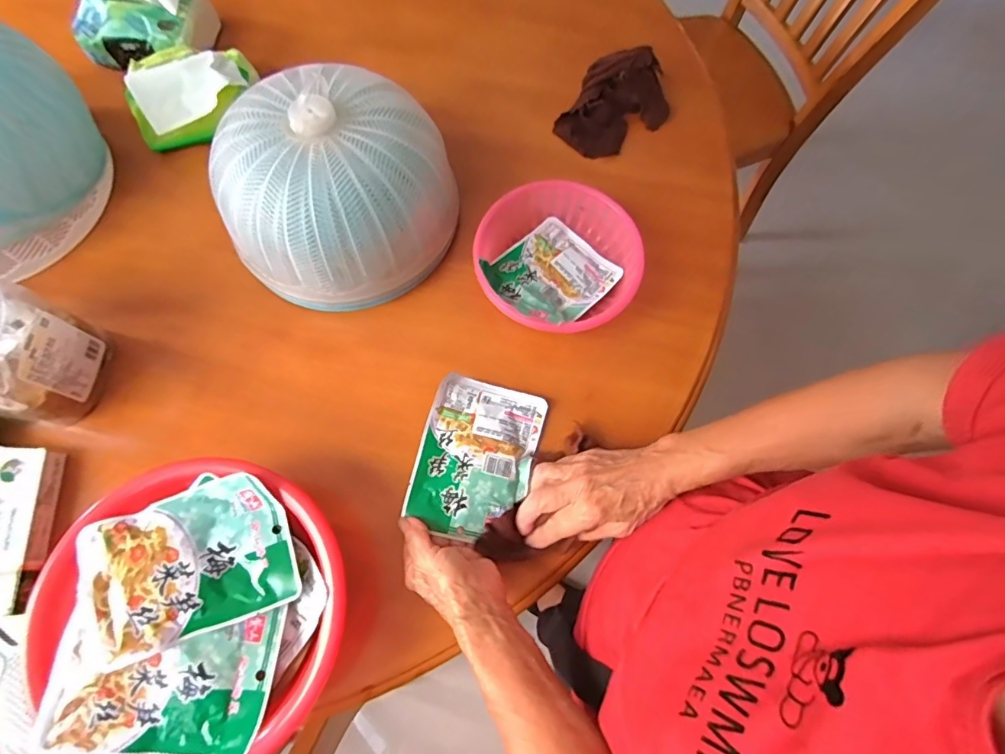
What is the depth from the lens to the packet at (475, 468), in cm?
49.0
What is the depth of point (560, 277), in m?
0.53
